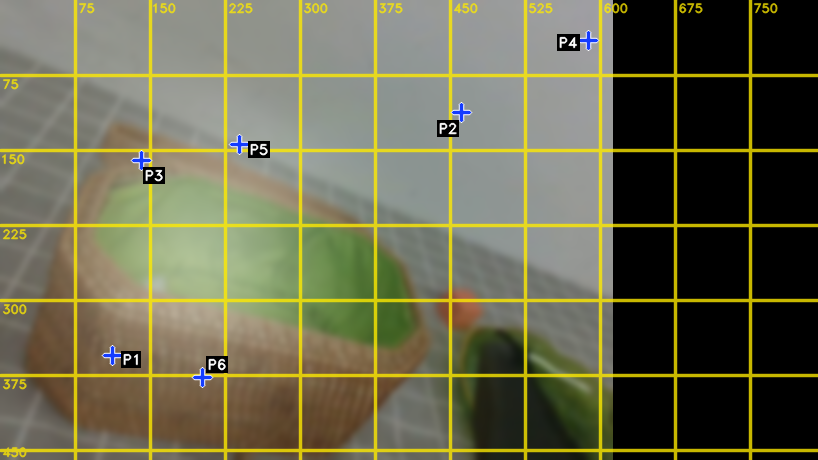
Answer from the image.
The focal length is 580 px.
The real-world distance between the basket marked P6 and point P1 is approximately 5.5 cm.
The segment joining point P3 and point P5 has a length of 21.7 cm.
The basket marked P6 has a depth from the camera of 37.1 cm.
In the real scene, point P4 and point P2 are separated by 17.3 cm, point to point.
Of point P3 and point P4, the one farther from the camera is point P4.
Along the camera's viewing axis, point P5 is 78.9 cm out.
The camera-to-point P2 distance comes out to 75.7 cm.
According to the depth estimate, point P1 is 35.5 cm from the camera.
